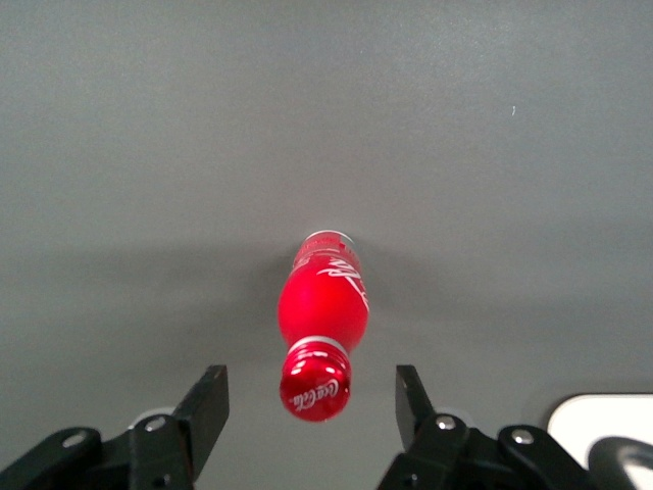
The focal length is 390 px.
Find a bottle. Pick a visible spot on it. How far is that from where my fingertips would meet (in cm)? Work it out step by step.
Where the fingertips would meet: at (306, 380), depth: about 15.5 cm
Bottle: at (322, 300), depth: about 18.3 cm
Forward = object depth - fingertip depth = 18.3 - 15.5 = 2.8 cm
Right of the fingertips: about 0.6 cm
Down from the fingertips: about -2.8 cm
Distance = sqrt(forward^2 + right^2 + down^2) = sqrt(2.8^2 + 0.6^2 + (-2.8)^2) = 4.0 cm
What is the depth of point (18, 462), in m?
0.092
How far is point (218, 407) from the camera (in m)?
0.139
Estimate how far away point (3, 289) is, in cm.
32.2
